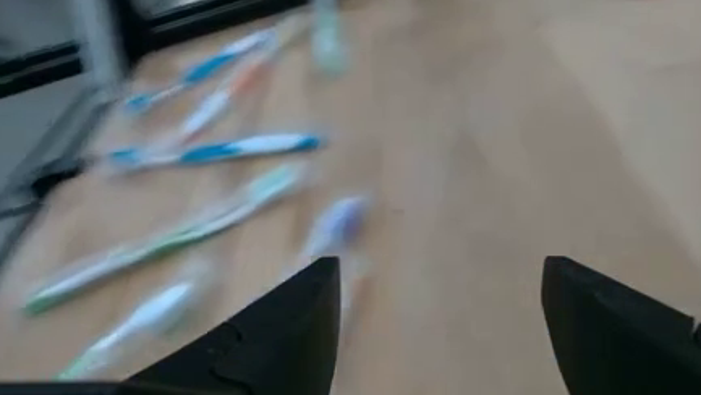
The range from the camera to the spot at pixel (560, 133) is 31cm.
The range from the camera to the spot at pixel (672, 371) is 6cm.
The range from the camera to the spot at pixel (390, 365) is 23cm.
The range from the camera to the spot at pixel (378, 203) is 31cm.
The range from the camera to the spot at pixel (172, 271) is 33cm.
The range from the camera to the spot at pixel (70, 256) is 37cm.
